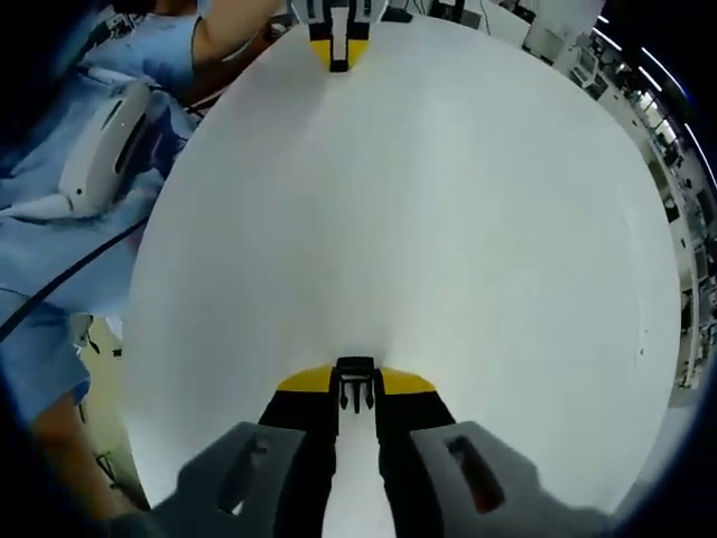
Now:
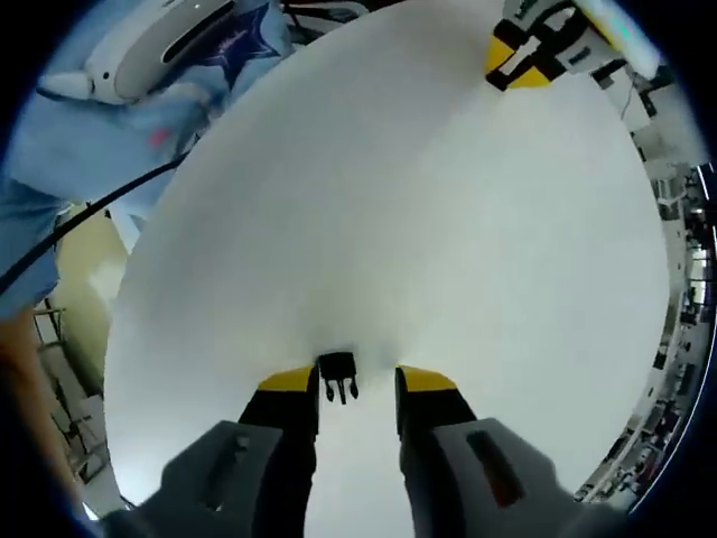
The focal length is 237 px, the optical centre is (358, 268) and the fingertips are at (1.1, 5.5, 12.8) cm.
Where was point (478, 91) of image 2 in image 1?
[328, 82]
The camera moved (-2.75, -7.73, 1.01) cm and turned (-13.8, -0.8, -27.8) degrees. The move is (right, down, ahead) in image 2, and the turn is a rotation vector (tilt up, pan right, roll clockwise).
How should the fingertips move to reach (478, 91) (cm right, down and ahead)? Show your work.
Same point in image 1: (328, 82)
Lens distortion: too large to triangulate
Depth by eye: about 13.3 cm
Right of the camera: about 9.8 cm
Down from the camera: about -14.4 cm
From the fingertips = (right, down, depth) - fingertips = (9.8, -14.4, 13.3) - (1.1, 5.5, 12.8) = (8.7, -19.9, 0.5) cm
Between the fingers? no
